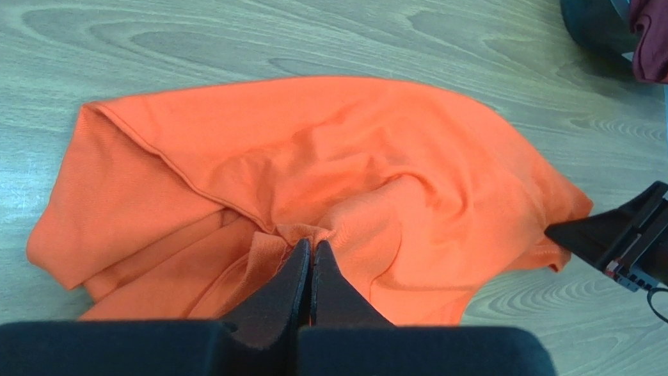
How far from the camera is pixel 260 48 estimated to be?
1.037ft

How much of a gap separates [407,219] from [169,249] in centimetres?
18.1

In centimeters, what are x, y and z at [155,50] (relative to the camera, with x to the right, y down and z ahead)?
(-11.9, -9.1, 27.7)

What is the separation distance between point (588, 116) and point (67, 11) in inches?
22.96

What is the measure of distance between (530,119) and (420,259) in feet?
0.825

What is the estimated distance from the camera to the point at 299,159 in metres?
0.304

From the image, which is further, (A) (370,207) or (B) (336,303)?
(A) (370,207)

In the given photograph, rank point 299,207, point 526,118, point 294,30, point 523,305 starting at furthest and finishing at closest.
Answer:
point 526,118
point 523,305
point 294,30
point 299,207

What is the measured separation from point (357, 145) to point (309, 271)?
229 mm

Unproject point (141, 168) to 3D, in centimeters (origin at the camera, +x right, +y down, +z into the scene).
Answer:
(-12.1, -1.2, 25.9)

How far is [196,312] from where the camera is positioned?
251 mm

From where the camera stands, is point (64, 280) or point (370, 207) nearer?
point (64, 280)

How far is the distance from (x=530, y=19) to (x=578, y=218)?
243mm

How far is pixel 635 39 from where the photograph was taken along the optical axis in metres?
0.495

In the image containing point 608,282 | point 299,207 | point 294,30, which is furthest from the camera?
point 608,282

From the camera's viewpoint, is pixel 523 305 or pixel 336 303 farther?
pixel 523 305

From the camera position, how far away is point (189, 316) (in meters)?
0.250

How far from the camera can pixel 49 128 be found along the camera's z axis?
9.52 inches

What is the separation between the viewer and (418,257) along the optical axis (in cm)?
34.3

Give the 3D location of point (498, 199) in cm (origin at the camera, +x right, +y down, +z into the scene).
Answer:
(15.7, 1.1, 39.8)

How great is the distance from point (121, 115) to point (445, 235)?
0.268 meters

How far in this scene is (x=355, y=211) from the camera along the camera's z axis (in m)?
0.293

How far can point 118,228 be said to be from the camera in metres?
0.242
